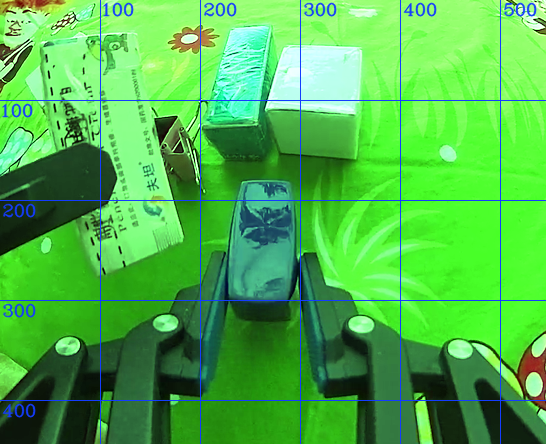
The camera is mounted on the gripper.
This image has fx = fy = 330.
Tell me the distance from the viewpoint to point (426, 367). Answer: 7.2 cm
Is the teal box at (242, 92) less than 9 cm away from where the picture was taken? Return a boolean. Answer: false
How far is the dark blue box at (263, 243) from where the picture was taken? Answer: 11.9 cm
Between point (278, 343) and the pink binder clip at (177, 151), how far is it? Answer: 9.9 cm
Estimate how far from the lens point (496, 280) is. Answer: 12.8 cm
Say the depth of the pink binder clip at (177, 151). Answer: 15.1 cm
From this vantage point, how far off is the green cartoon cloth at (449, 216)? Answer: 14.2 cm
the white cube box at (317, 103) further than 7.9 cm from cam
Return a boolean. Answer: true
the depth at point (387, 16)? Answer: 19.4 cm
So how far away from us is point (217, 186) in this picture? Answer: 16.5 cm
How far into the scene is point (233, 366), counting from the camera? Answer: 13.4 cm
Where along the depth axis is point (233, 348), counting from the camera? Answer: 13.7 cm
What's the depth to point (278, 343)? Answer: 13.6 cm
